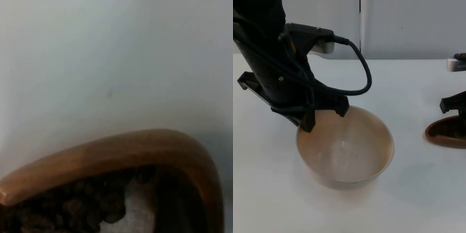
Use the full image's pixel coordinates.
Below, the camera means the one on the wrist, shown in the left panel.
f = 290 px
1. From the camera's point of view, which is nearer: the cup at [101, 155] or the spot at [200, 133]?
cup at [101, 155]
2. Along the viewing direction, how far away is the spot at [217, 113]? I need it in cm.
12.4
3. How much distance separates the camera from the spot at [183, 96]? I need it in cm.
12.3
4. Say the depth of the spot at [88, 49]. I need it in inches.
4.7
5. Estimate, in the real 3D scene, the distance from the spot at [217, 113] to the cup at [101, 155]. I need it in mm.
53
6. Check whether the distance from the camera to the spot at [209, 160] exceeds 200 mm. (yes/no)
no
